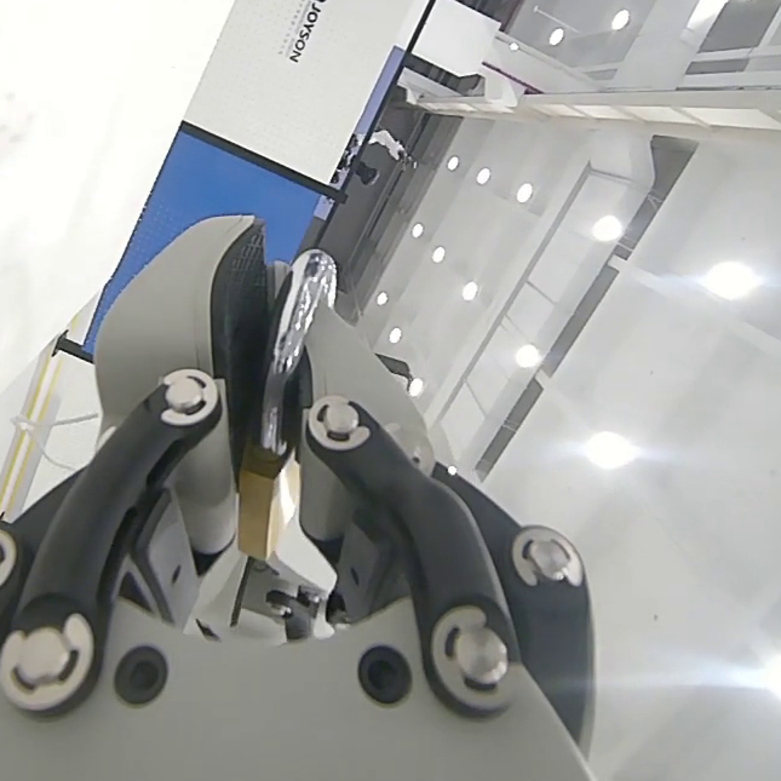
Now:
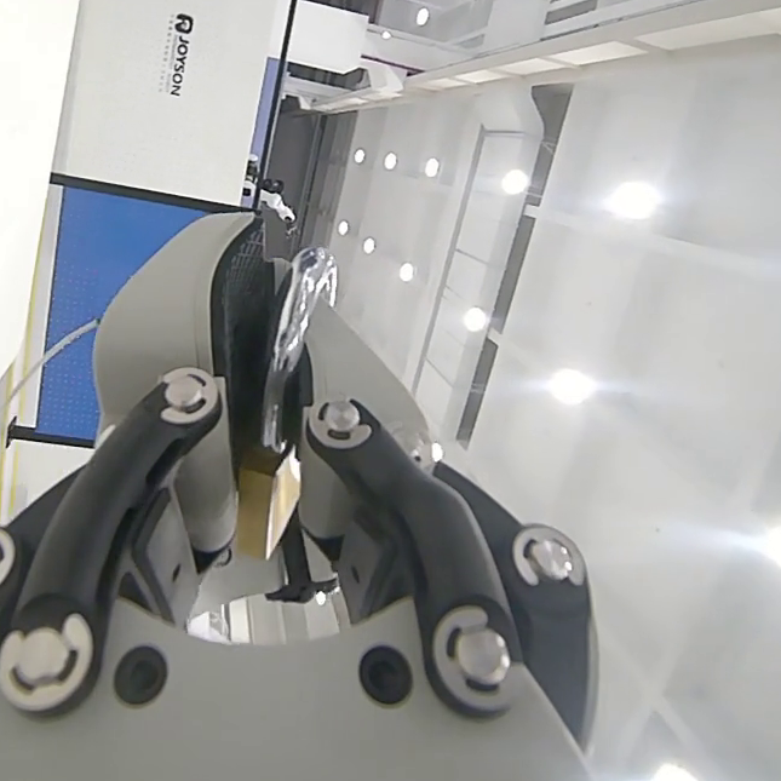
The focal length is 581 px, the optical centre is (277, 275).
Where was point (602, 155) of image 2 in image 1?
[709, 224]
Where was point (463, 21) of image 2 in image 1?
[598, 50]
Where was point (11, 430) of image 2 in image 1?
[57, 342]
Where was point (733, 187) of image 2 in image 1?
out of view
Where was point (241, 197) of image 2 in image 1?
[332, 177]
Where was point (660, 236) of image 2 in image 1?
[746, 323]
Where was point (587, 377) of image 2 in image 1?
[628, 444]
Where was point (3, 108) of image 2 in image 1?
[172, 42]
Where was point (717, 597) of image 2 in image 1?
[698, 700]
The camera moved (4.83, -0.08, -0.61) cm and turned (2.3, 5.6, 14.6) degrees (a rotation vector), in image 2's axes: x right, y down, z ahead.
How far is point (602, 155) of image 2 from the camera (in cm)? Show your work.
Match in image 1: (709, 224)
Lens distortion: too large to triangulate
Depth by eye ≈ 463.7 cm
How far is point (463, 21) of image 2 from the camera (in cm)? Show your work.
Match in image 1: (598, 50)
Lens distortion: small
With the camera's turn undone = (598, 50) rotated by (-2.3, -5.6, -14.6) degrees = (464, 23)
Shift in y = 23 − 21 = 2 px, too small to triangulate
Depth by eye ≈ 563.1 cm
